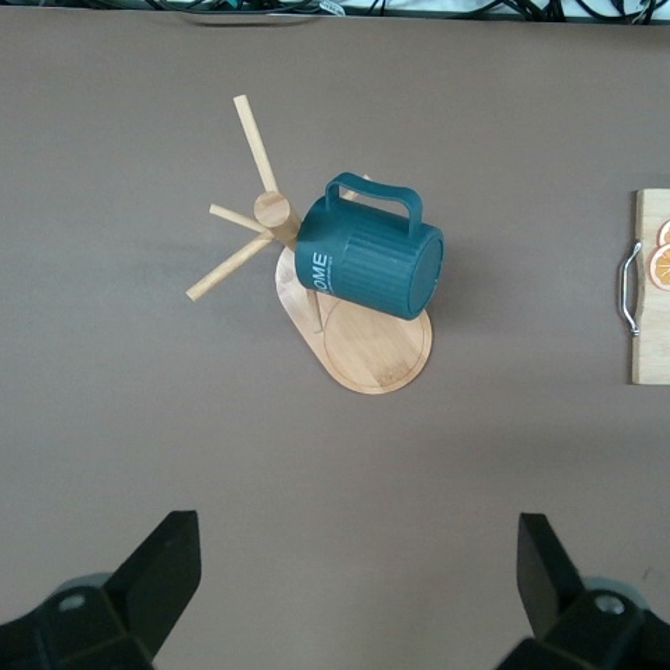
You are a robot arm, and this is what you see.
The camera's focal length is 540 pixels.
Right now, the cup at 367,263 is 26.8 centimetres from the gripper tips.
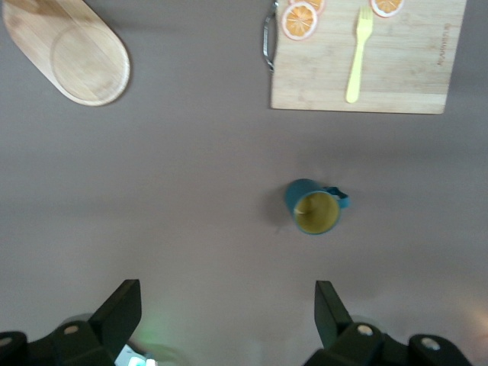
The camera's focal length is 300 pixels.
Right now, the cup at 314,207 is 43.9 centimetres from the gripper tips.
